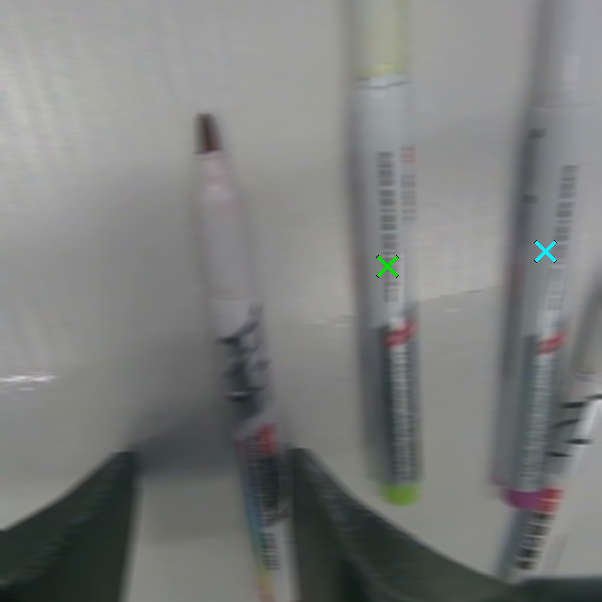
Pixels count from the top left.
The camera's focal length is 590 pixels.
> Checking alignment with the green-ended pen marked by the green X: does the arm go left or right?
Right
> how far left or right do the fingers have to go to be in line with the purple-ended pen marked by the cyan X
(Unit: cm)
Right 7.1cm
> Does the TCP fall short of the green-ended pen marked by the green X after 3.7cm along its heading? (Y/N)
N
